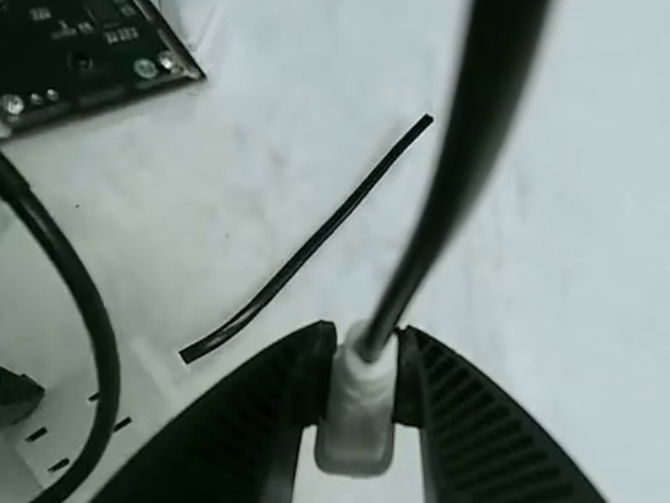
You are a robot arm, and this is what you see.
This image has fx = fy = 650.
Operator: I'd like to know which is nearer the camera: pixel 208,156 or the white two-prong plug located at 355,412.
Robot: white two-prong plug located at 355,412
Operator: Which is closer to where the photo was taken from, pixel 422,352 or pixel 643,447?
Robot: pixel 422,352
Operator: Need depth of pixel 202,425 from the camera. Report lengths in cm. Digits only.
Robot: 10.3
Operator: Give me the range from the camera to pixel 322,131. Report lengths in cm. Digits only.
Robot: 25.6
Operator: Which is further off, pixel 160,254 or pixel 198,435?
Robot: pixel 160,254
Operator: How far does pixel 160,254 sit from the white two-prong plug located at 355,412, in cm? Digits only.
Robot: 13.9
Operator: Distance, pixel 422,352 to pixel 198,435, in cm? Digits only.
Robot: 4.6
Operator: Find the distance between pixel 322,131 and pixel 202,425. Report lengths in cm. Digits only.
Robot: 17.1
